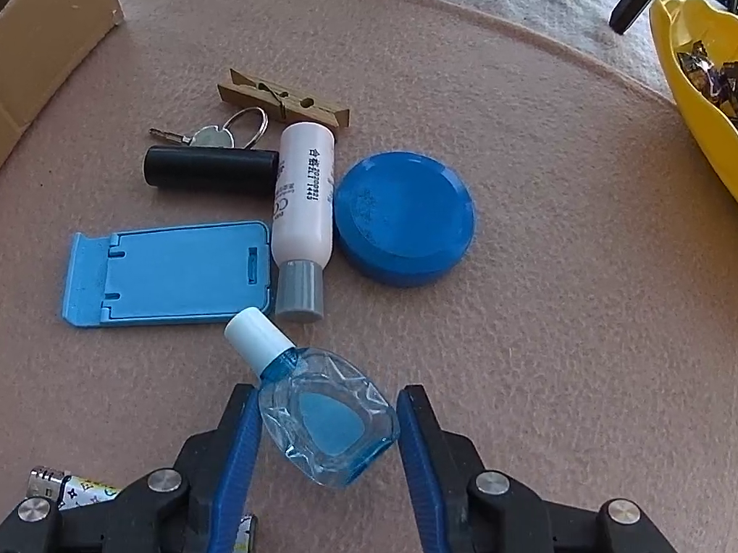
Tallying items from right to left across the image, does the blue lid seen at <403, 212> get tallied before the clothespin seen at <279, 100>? yes
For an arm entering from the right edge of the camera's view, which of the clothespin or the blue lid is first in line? the blue lid
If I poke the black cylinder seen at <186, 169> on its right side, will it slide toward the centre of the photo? no
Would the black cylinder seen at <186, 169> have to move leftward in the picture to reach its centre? no
